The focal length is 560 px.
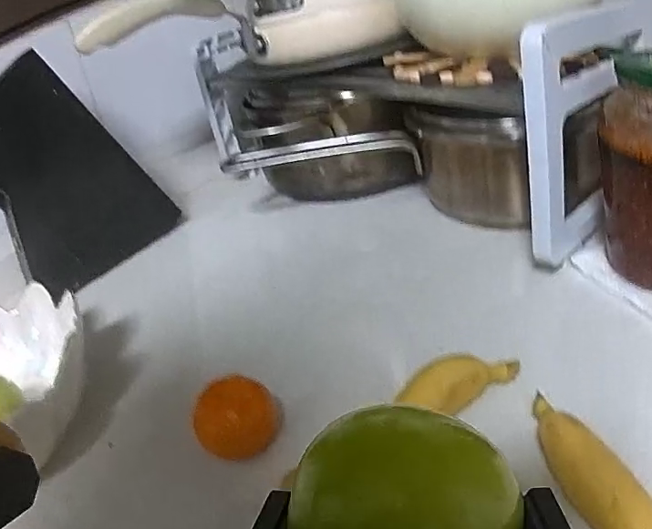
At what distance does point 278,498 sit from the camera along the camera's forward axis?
0.112m

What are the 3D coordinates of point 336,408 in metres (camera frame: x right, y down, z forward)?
(0.005, 0.080, 0.309)

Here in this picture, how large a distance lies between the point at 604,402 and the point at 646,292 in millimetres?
103

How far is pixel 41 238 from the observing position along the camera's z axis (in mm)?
481

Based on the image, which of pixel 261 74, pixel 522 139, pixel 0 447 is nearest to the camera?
pixel 0 447

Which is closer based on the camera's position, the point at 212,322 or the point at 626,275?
the point at 626,275

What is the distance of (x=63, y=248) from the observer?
499 millimetres

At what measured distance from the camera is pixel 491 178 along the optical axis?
401 millimetres

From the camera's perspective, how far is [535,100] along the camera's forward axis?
11.54 inches

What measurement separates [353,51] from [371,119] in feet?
0.208

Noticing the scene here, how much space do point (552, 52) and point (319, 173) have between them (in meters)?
0.268

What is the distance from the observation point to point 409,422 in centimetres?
10.3

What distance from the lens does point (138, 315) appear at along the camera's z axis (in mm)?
453

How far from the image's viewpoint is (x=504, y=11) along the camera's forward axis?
0.340 meters

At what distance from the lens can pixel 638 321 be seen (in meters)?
0.307

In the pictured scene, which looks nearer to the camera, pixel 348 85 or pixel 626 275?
pixel 626 275

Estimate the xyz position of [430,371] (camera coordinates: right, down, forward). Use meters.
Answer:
(0.053, 0.054, 0.277)

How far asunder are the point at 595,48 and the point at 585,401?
22.5cm

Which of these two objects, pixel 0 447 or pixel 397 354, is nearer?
pixel 0 447

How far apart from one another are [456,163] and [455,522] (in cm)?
35.6

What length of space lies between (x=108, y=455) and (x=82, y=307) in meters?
0.211

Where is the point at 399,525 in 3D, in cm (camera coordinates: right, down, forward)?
(1.2, 4.5, 8.8)

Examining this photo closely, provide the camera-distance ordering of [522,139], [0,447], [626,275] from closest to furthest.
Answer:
[0,447]
[626,275]
[522,139]
